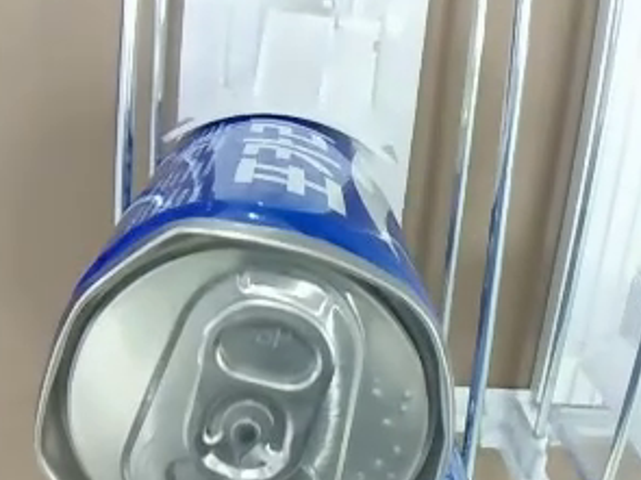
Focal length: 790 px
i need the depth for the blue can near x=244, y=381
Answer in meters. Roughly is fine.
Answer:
0.09 m
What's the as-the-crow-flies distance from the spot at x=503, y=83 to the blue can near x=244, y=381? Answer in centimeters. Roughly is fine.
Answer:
15 cm
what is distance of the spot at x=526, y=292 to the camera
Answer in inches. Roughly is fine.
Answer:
9 in
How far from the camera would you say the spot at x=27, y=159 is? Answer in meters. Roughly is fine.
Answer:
0.22 m
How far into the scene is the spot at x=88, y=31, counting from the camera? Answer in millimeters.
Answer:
212 mm
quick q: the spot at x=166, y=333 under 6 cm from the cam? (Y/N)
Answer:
N
